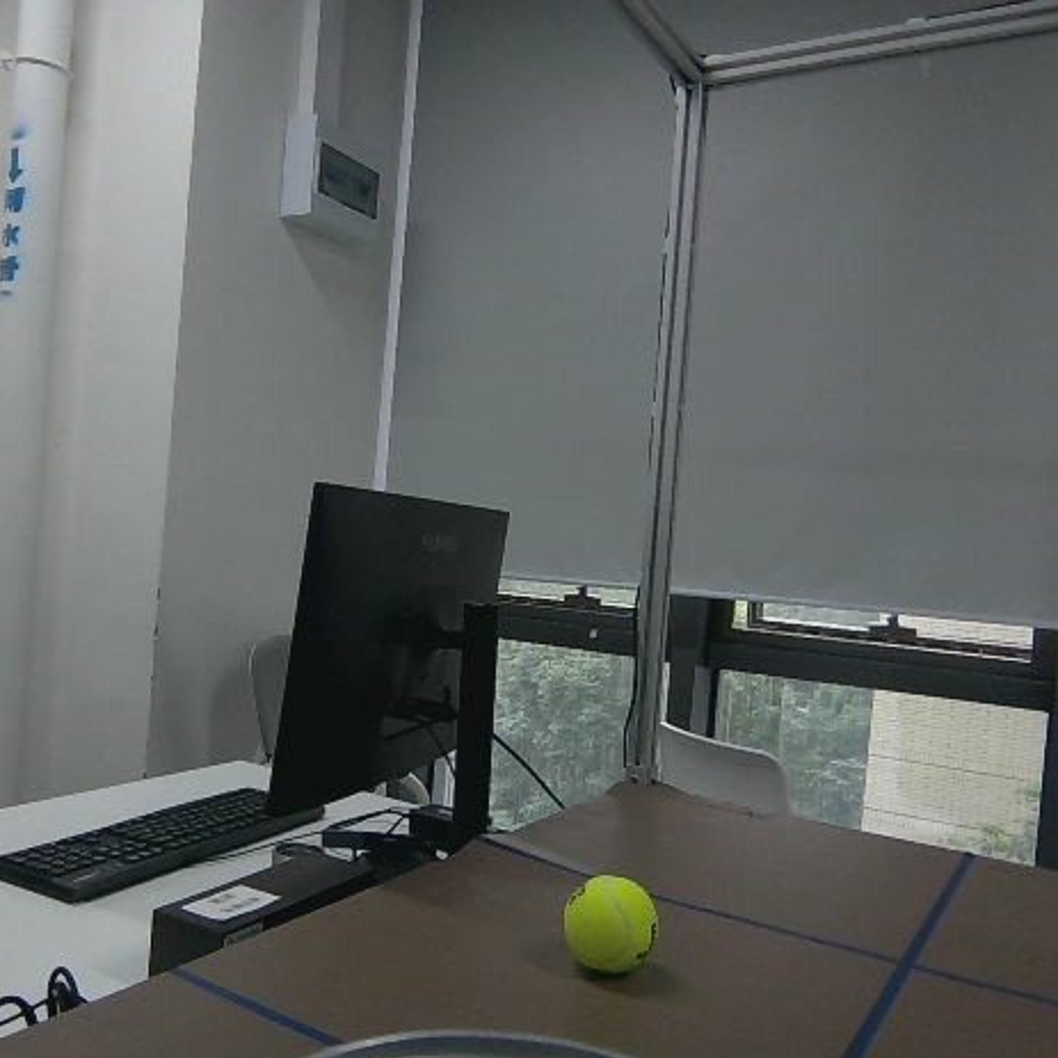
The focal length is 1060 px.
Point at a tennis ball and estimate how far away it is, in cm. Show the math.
Location: (608, 912)
Opposite edges: (611, 876), (611, 972)
Apparent size = 972 - 876 = 96 px
Actual size ≈ 6.6 cm
Distance from the camera = focal length * actual size / apparent size = 1060 * 6.6 / 96 = 72.9 cm
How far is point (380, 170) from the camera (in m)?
2.766
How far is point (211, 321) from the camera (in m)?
2.296
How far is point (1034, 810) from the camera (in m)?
2.356
